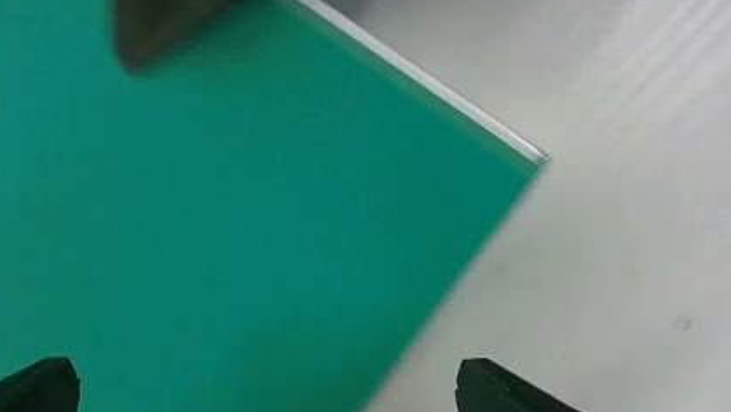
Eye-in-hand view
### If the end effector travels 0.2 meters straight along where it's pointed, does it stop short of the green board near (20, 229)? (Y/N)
N

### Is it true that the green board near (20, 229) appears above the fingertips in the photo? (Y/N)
Y

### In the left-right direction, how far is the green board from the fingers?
left 0.107 meters

